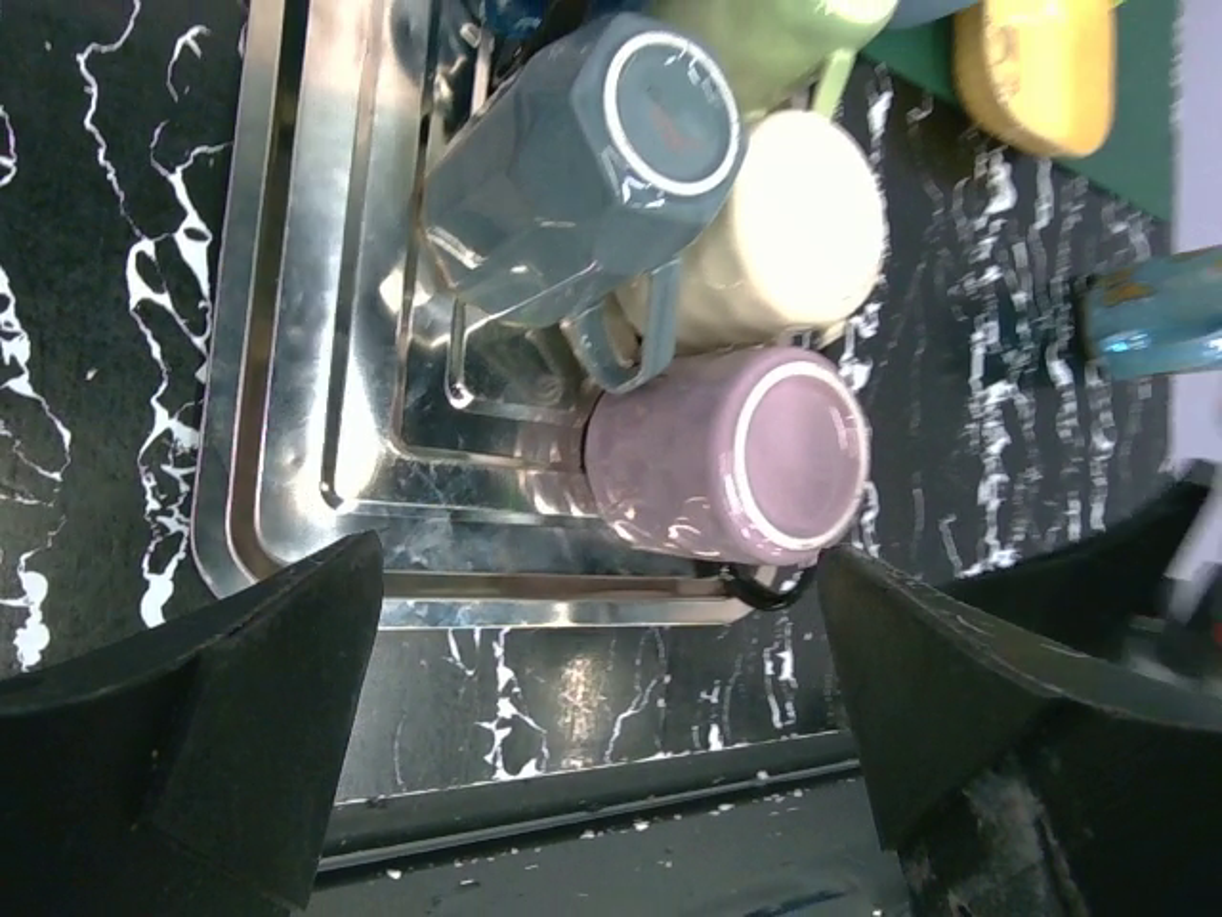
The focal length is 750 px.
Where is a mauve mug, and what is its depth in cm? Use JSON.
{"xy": [736, 461], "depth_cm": 26.0}
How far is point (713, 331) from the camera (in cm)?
30.5
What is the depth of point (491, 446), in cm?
30.5
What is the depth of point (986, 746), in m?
0.086
